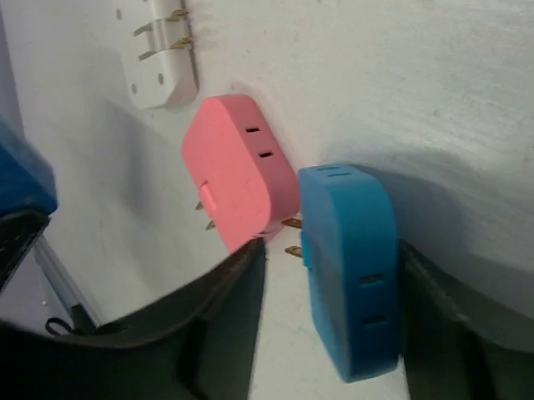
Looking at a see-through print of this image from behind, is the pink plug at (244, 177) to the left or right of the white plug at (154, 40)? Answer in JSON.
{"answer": "left"}
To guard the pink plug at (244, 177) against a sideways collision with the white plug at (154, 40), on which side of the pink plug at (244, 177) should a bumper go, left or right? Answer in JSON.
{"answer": "left"}
